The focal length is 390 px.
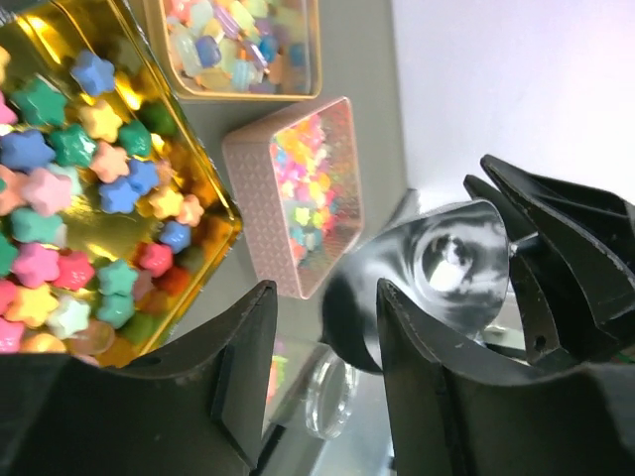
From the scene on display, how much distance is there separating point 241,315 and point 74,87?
19.2cm

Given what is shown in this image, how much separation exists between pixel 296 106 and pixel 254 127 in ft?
0.246

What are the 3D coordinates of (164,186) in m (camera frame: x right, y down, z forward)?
(-0.110, -0.036, 0.269)

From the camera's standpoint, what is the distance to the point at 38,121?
0.640ft

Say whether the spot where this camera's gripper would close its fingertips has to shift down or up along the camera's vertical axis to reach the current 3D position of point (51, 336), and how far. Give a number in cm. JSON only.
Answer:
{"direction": "down", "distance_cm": 3.4}

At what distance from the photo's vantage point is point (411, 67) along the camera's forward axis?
762mm

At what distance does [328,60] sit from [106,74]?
1.087 feet

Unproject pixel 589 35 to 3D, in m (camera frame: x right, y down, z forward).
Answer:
(0.435, -0.331, 0.624)

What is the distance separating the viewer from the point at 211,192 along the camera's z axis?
0.283m

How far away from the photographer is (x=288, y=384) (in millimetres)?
395

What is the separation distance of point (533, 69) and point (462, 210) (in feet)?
2.172

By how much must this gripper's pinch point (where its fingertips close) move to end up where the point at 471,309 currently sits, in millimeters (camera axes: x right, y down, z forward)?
(68, 14, 30)

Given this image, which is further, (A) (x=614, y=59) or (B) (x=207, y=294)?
(A) (x=614, y=59)

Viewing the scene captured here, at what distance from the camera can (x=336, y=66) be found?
516 mm

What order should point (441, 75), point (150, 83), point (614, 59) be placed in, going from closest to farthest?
point (150, 83) < point (614, 59) < point (441, 75)

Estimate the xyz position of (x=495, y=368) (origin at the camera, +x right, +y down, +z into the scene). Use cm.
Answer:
(3.0, 2.3, 6.7)

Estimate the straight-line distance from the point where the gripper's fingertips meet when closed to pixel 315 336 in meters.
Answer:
0.400

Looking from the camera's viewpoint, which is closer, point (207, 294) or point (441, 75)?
point (207, 294)

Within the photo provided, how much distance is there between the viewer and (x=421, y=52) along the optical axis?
0.738m

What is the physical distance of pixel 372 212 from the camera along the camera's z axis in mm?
688

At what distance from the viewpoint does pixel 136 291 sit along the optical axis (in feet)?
0.851

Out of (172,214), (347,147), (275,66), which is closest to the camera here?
(172,214)

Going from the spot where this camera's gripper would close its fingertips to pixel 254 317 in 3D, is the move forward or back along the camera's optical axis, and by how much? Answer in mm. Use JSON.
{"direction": "back", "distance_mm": 39}

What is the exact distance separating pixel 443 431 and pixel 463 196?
0.878m

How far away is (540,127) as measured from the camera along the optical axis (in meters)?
0.731

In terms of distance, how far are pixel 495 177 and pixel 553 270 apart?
0.060 metres

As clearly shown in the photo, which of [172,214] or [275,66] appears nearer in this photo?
[172,214]
